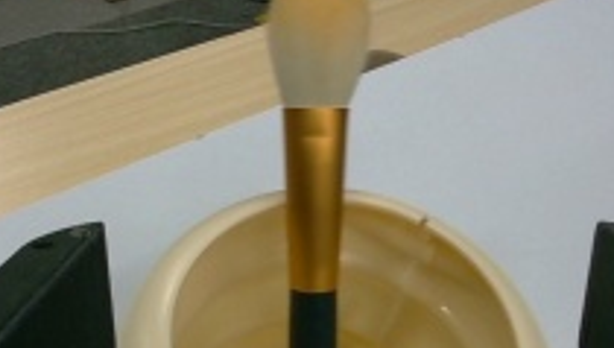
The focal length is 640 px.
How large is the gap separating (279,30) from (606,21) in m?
0.388

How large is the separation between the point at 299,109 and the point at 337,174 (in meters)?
0.018

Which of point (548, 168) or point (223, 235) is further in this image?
point (548, 168)

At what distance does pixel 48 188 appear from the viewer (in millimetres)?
324

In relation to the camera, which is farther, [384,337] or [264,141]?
[264,141]

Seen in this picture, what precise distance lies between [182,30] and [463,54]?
1.354 m

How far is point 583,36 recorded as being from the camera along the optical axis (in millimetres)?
447

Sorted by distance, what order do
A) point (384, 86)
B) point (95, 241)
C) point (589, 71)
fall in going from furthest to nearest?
point (589, 71) > point (384, 86) > point (95, 241)

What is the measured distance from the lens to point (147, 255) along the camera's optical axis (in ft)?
0.894

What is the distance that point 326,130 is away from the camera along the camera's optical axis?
0.153 metres

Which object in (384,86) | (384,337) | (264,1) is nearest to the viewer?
(384,337)

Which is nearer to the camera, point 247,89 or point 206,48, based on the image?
point 247,89

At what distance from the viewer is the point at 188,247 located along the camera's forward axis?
155mm

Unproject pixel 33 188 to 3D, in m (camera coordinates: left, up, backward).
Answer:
(0.140, -0.008, -0.323)

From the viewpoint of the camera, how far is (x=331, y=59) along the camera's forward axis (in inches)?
5.85

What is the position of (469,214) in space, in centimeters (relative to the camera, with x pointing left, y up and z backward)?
(-8.0, -2.1, -31.5)

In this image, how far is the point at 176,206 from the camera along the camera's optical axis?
11.62 inches

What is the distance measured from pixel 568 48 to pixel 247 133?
236 millimetres

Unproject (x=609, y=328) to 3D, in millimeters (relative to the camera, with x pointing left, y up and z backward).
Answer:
(-46, -23, -95)

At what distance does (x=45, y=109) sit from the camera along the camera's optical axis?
0.370 meters

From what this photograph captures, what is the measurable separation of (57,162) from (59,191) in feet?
0.074

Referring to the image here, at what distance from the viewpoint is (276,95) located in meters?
0.405

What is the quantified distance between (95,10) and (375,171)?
1551 millimetres
